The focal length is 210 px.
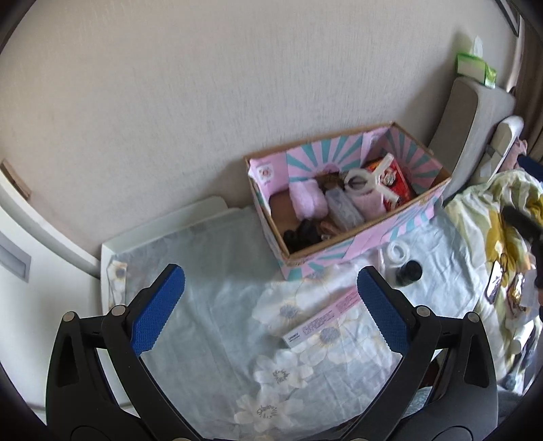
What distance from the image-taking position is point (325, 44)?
20.5 centimetres

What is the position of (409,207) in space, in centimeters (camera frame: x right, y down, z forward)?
(18.8, -1.3, 24.4)

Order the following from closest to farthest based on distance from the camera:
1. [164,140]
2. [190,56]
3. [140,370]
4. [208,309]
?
[140,370], [190,56], [164,140], [208,309]

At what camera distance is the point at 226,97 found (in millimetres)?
226

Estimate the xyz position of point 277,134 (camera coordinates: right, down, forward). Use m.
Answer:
(0.005, -0.129, 0.307)

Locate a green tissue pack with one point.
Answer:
[475, 66]

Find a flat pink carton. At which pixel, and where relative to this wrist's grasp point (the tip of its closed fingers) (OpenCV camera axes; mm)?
[326,319], offset (78, 116, 142)

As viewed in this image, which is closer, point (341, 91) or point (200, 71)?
point (200, 71)

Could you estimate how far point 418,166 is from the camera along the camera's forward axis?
0.320 m

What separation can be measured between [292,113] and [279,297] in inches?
10.91

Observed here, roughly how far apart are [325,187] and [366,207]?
3.33 inches

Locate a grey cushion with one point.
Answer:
(475, 112)

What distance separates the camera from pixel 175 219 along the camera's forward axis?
0.330 metres

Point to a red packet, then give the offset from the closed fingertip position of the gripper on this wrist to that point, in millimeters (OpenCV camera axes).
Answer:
(397,183), offset (201, -89, 161)

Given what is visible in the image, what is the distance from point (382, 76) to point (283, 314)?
16.76 inches

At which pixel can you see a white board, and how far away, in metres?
(163, 224), 0.322 metres

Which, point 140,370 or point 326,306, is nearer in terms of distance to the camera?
point 140,370

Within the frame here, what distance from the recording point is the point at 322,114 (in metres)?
0.304

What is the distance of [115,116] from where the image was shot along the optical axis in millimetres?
161

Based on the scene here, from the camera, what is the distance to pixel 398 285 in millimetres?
293

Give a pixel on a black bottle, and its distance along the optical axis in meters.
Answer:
(409,273), 0.272 meters

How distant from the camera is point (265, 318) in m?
0.277

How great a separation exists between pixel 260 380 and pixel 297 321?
0.109m
